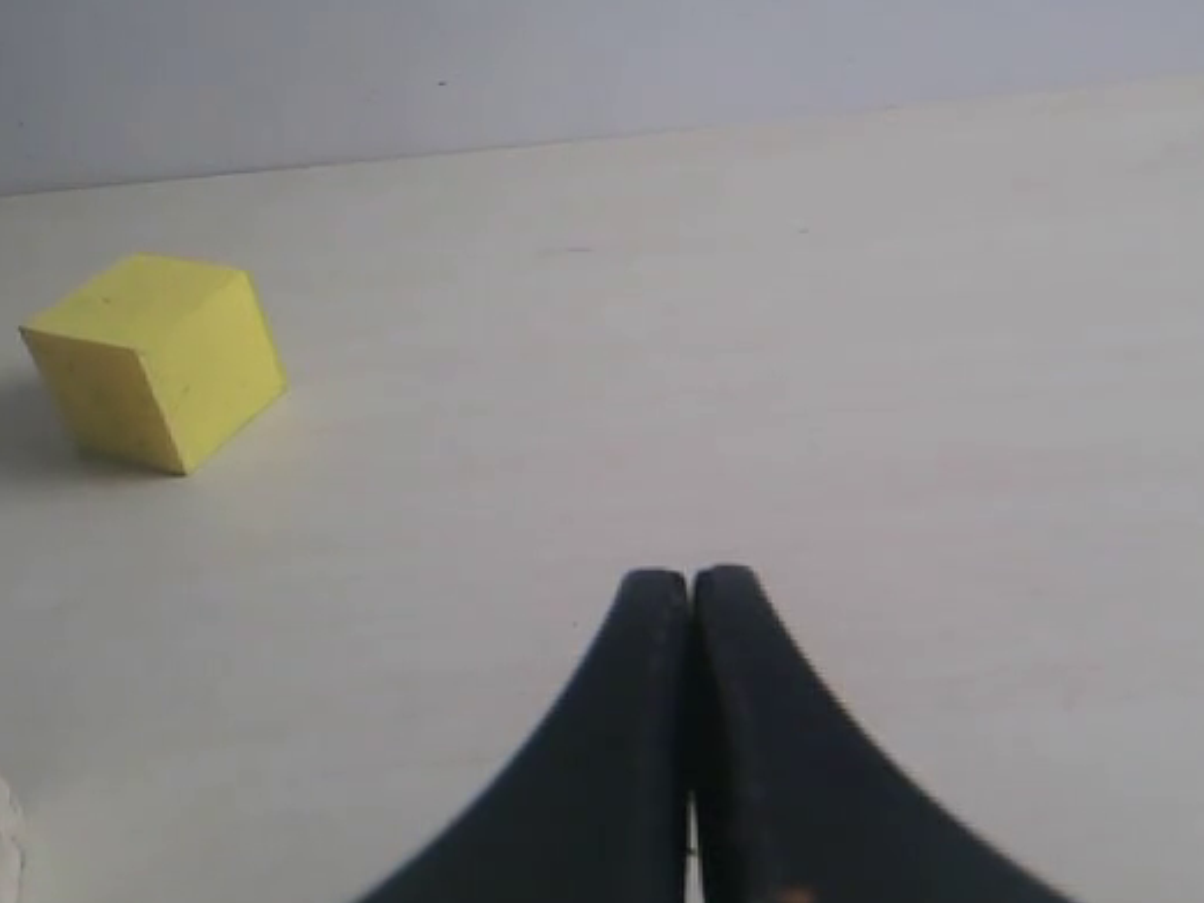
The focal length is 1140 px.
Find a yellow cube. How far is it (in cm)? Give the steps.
Location: (158, 359)
Endpoints: (66, 419), (258, 304)
Apparent size = √((258 − 66)² + (419 − 304)²) = 224 px
Real size ≈ 8.5 cm
Depth = focal length × real size ÷ apparent size = 1140 × 8.5 ÷ 224 = 43.3 cm
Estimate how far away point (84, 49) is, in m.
0.647
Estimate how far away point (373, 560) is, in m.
0.399
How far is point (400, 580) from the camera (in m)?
0.389
